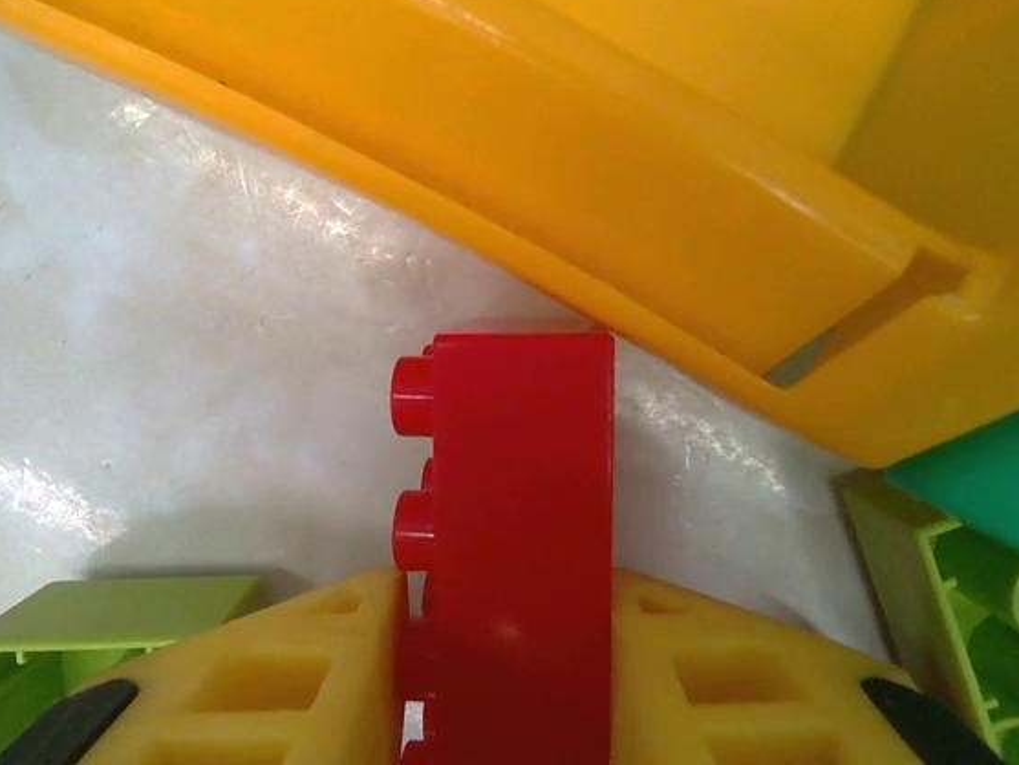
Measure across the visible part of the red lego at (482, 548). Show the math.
Actual span: about 2.3 cm
Opposite edges: (394, 548), (610, 548)
Span in the image = 610 - 394 = 216 px
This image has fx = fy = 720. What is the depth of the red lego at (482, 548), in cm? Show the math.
Depth = focal length * actual span / span in the image = 720 * 2.3 / 216 = 7.7 cm
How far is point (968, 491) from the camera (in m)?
0.070
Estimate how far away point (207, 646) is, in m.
0.070
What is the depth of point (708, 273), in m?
0.066
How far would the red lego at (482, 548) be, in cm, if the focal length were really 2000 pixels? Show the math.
Depth = focal length * actual span / span in the image = 2000 * 2.3 / 216 = 21.3 cm
